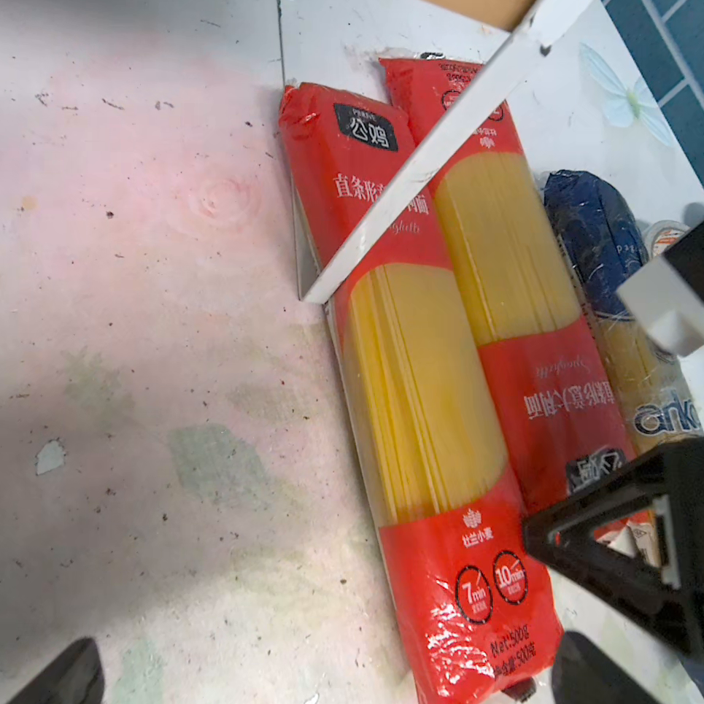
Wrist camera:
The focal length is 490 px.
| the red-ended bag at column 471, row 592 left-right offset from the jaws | Right: 5.8 cm. |
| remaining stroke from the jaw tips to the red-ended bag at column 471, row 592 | 7.6 cm. |
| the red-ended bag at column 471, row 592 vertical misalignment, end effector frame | Down: 8.0 cm. |
